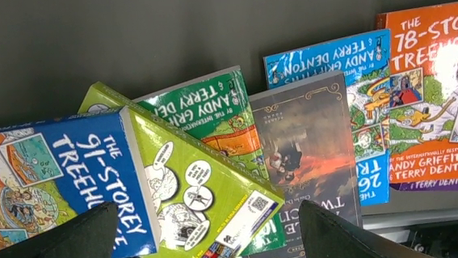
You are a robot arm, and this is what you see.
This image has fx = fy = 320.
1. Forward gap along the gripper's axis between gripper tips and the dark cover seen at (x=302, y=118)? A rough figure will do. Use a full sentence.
The gripper's remaining advance to be level with the dark cover seen at (x=302, y=118) is 15 cm.
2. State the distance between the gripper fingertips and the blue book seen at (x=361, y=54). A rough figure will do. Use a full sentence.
The gap between the jaw tips and the blue book seen at (x=361, y=54) is about 26 cm.
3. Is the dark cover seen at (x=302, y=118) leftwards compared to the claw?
No.
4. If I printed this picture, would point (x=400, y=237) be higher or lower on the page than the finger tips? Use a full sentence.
Point (x=400, y=237) is lower in the picture.
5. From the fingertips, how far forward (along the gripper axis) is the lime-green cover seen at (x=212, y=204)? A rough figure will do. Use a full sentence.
Measured along the approach axis, the fingertips are short of the lime-green cover seen at (x=212, y=204) by 8 cm.
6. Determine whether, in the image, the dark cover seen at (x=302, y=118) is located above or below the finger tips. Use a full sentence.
In the image, the dark cover seen at (x=302, y=118) is above the finger tips.
